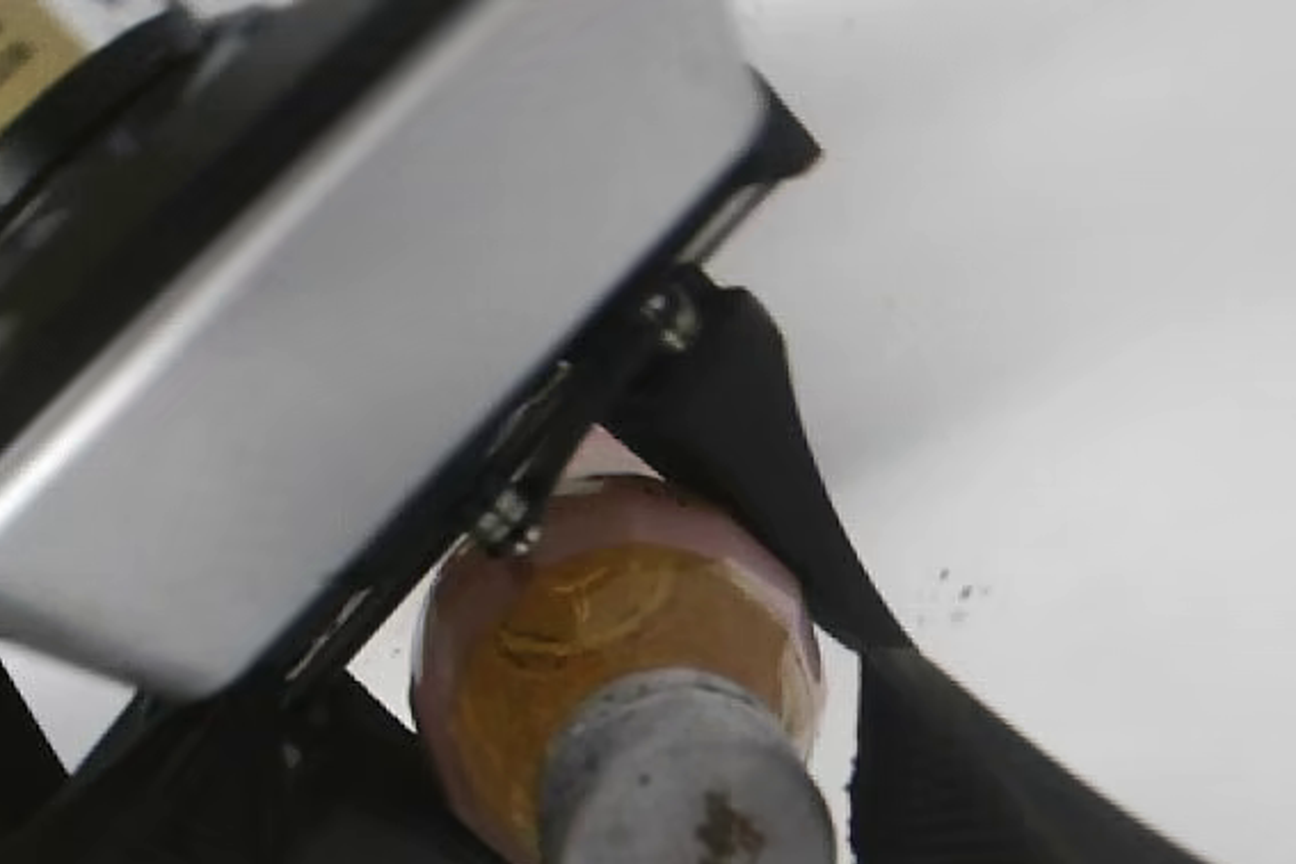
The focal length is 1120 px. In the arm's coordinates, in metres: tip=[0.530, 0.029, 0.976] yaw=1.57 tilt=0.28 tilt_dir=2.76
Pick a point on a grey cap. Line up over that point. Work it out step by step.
Grey cap: at (684, 817)
Going straight down, the gripper lands at: (579, 741)
Gap right in the image ~ 0.010 m
Gap up in the image ~ -0.006 m
Image right, in the arm's axes = (cos(yaw), sin(yaw)) = (cos(1.57), sin(1.57)) = (0.001, 1.000)
Image up, in the arm's axes = (-sin(yaw), cos(yaw)) = (-1.000, 0.001)
Move = gap right * image right + gap up * image up = 0.010 * (0.001, 1.000) + (-0.006) * (-1.000, 0.001) = (0.006, 0.010) m
Target = tip + move = (0.530, 0.029) + (0.006, 0.010) = (0.536, 0.039) m
Length of the move = sqrt(0.006**2 + 0.010**2) = 0.012 m
Lined up before the move (within 0.02 m)? 0.012 < 0.02, so yes
